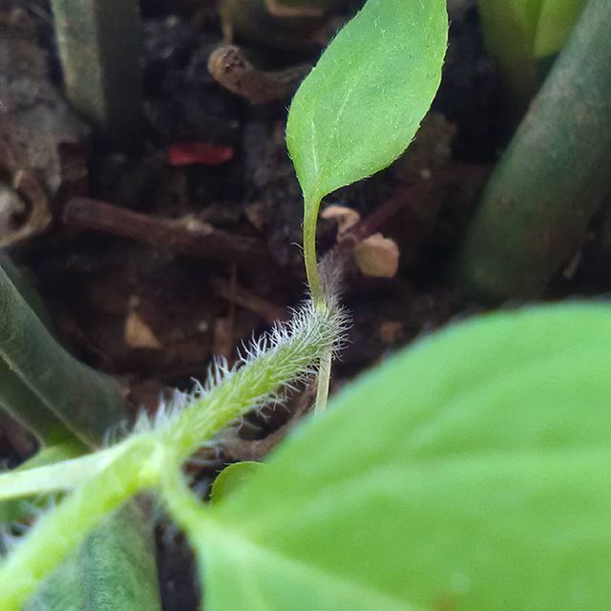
**Question:** longest dimension the brown stem at (166, 232)
I need it in inches. Use a full sentence.
**Answer:** The longest side of the brown stem at (166, 232) is approximately 1.1 inches.

**Question:** I'd like the distance from the camera to the red object in soil. I need it in inches. Use a full sentence.
**Answer:** The red object in soil appears at a camera distance of 5.9 inches.

**Question:** Find the distance between the dried leaf fragment at (377, 256) and the brown stem at (166, 232). I need it in inches. Use a full sentence.
**Answer:** Measured in 3D, the distance from the dried leaf fragment at (377, 256) to the brown stem at (166, 232) is 1.1 inches.

**Question:** From the camera's point of view, is the hairy stem at (260, 374) or the brown stem at (166, 232) farther away? Use a full sentence.
**Answer:** Checking the brown stem at (166, 232) against the hairy stem at (260, 374), the farther from the camera turns out to be the brown stem.

